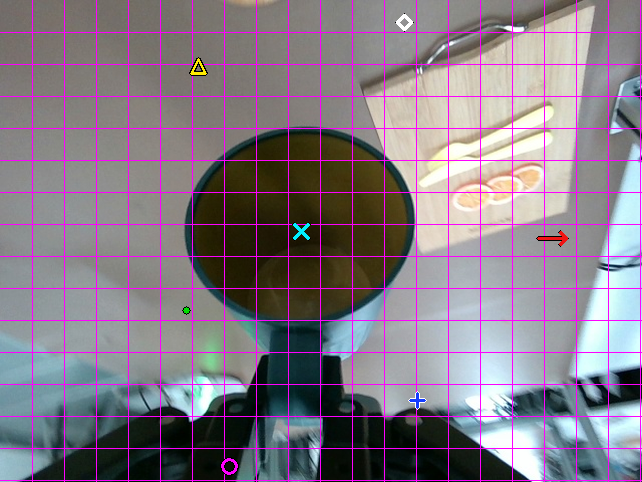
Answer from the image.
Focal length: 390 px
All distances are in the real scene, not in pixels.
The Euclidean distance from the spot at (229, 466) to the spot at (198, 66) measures 17 in.
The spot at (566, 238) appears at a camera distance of 28 in.
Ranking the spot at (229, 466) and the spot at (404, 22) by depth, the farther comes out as the spot at (404, 22).
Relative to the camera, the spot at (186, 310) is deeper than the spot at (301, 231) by 23 in.
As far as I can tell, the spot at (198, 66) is 16 in from the camera.
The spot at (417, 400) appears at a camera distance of 56 in.
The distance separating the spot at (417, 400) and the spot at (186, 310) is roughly 38 in.
